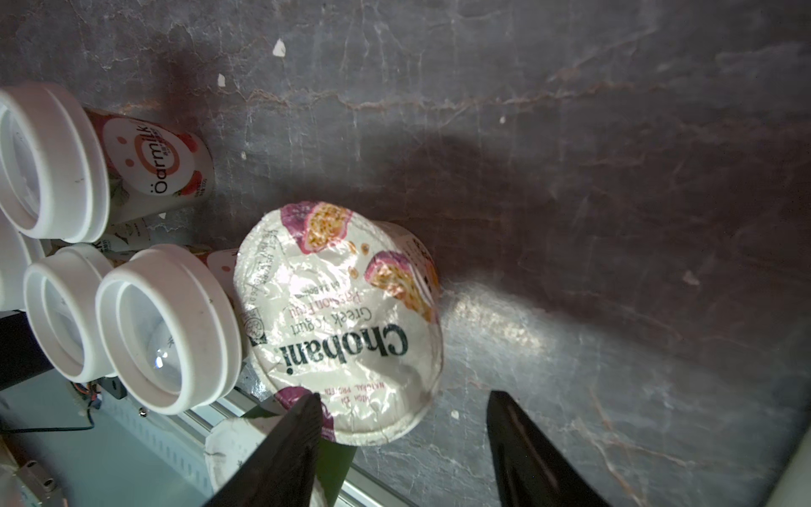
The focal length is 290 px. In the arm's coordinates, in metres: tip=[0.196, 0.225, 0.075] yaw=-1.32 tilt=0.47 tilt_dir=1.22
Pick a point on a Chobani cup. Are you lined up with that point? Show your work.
Chobani cup: at (336, 282)
Going straight down, the gripper lands at: (412, 391)
Error right in the image ≈ -0.030 m
Error up in the image ≈ 0.036 m
Image right, in the arm's axes = (cos(yaw), sin(yaw)) = (cos(-1.32), sin(-1.32)) = (0.248, -0.969)
Image up, in the arm's axes = (-sin(yaw), cos(yaw)) = (0.969, 0.248)
Move = error right · image right + error up · image up = -0.030 · (0.248, -0.969) + 0.036 · (0.969, 0.248) = (0.027, 0.038) m
Goal = tip + move = (0.196, 0.225) + (0.027, 0.038) = (0.223, 0.263) m
Length of the move = √(0.027² + 0.038²) = 0.047 m
Lined up (within 0.02 m)? 0.047 ≥ 0.02, so no
